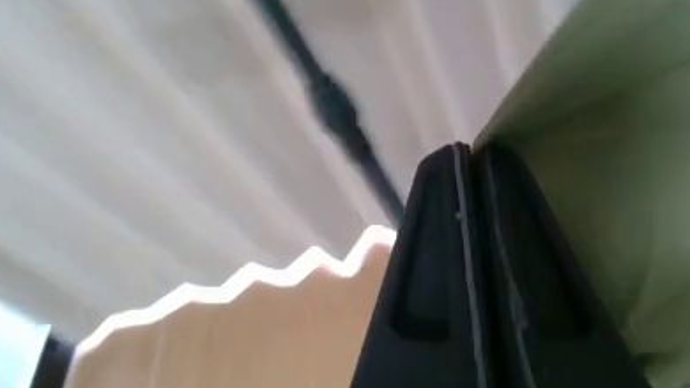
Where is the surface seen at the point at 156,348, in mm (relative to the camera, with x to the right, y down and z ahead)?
(-428, 356, 1403)

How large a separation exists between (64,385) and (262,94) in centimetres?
96.9

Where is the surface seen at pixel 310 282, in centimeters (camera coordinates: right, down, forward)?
(-7.4, 19.9, 132.2)

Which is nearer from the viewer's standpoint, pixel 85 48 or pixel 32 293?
pixel 85 48

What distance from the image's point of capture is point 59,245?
3.984ft

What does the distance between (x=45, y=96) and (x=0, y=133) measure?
12.3 cm

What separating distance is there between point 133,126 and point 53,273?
0.509m

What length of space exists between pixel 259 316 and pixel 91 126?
1.858 feet

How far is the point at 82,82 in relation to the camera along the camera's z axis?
89.6cm

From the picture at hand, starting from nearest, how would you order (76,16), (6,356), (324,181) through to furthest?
1. (76,16)
2. (324,181)
3. (6,356)

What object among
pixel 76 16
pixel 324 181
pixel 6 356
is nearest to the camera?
pixel 76 16

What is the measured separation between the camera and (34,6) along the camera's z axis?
2.617 ft

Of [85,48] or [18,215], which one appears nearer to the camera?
[85,48]

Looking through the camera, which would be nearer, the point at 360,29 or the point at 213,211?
the point at 360,29

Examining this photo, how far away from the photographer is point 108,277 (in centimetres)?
131.4

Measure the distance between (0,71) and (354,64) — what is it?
494mm

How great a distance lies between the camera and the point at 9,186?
3.533ft

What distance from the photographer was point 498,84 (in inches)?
35.47

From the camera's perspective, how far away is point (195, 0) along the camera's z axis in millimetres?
789

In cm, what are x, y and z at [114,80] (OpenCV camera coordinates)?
(-33.2, -16.5, 89.3)

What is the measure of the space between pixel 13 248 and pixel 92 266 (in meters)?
0.143

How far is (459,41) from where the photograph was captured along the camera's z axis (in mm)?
837

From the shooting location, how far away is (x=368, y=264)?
128.7 cm
